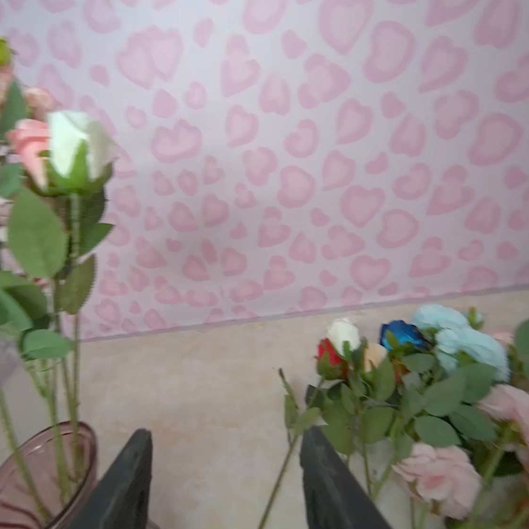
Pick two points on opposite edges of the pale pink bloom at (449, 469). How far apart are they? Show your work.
Actual size ≈ 6.3 cm
Edges: (422, 499), (465, 453)
Apparent size = √((465 − 422)² + (499 − 453)²) = 63 px
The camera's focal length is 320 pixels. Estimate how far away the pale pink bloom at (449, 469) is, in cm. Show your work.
Depth = focal length × actual size ÷ apparent size = 320 × 6.3 ÷ 63 = 32.0 cm
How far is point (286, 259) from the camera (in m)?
0.642
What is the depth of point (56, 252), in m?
0.264
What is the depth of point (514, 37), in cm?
42.4
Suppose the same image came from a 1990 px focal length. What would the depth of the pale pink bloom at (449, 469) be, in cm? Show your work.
Depth = focal length × actual size ÷ apparent size = 1990 × 6.3 ÷ 63 = 199.0 cm
